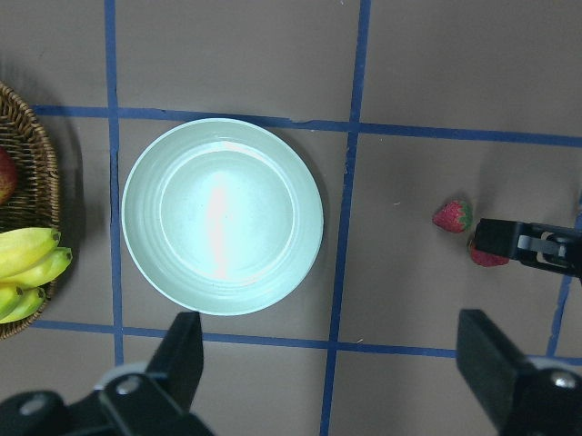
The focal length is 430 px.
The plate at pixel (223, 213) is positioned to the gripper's left.
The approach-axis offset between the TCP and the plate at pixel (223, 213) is twenty-eight centimetres.
